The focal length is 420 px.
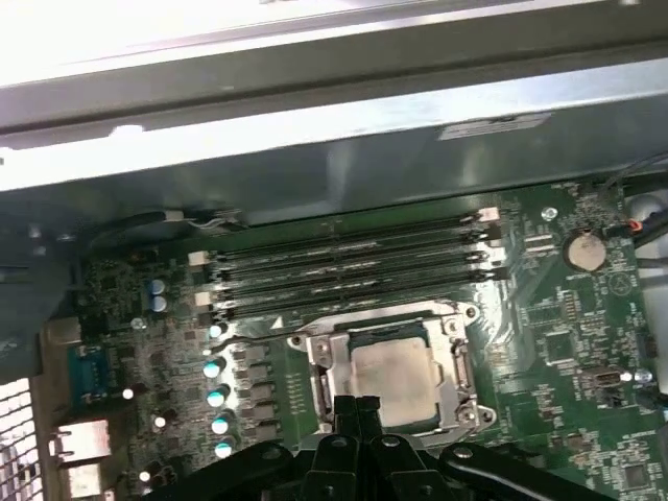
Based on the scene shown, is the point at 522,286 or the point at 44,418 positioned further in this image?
the point at 522,286

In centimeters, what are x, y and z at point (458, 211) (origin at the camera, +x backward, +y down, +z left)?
(-22.2, -2.3, -6.8)

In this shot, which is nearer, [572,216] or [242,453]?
[242,453]

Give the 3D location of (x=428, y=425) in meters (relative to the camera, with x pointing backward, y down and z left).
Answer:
(-0.213, 0.088, -0.050)

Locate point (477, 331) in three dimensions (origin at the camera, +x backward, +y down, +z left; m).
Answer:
(-0.221, 0.041, -0.078)

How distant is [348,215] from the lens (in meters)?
0.217

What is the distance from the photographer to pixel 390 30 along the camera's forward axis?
74mm

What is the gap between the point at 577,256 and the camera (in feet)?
0.716

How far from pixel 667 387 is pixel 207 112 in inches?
11.22

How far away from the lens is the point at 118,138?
0.074 metres

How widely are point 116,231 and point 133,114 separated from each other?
0.109 meters

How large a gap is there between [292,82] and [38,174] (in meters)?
0.049

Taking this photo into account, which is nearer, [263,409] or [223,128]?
[223,128]

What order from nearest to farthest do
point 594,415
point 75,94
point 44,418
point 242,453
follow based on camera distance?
point 75,94 → point 242,453 → point 44,418 → point 594,415

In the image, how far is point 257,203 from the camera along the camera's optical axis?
18.2 centimetres

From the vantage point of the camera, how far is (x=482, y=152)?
14.5 centimetres

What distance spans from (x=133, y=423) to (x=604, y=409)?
0.251 m

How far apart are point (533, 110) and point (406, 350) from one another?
15.6 centimetres

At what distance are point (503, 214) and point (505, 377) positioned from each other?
8.8 cm

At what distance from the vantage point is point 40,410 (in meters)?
0.184

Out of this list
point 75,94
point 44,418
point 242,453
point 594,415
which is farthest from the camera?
point 594,415

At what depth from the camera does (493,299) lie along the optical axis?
22.2 centimetres

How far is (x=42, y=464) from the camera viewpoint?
7.13 inches
